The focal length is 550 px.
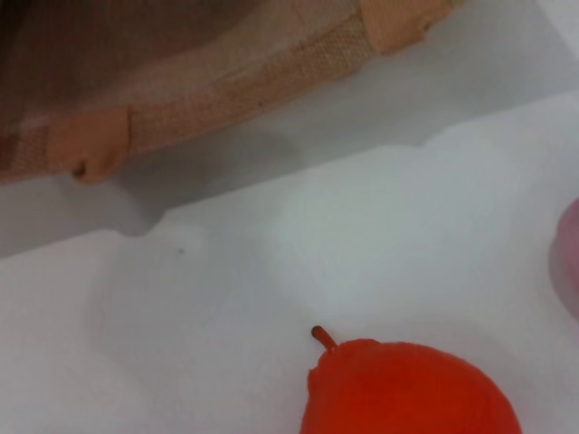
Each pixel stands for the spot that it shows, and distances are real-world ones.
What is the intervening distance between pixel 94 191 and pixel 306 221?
0.12 m

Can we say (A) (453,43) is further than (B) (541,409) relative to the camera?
Yes

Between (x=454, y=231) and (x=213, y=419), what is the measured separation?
157mm

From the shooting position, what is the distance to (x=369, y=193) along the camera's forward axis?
308mm

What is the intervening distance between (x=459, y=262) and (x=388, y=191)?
0.179 ft

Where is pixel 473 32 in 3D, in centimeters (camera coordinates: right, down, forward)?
(11.3, -11.8, 35.0)

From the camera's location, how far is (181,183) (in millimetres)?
316

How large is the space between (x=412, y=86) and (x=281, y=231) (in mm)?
124

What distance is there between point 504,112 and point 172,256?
8.23 inches

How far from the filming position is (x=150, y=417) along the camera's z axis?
0.27m

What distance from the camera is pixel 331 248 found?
0.30 m

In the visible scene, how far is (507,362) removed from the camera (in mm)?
268

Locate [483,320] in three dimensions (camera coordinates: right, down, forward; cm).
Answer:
(9.4, 5.1, 27.6)

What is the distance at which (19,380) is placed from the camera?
10.85 inches

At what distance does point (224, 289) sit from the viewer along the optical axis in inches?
11.39

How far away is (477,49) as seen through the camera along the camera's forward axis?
1.131 ft

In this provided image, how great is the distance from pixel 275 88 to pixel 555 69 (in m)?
0.18

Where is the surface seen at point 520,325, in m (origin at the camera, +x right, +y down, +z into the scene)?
(0.112, 0.053, 0.274)

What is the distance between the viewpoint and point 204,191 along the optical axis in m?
0.31
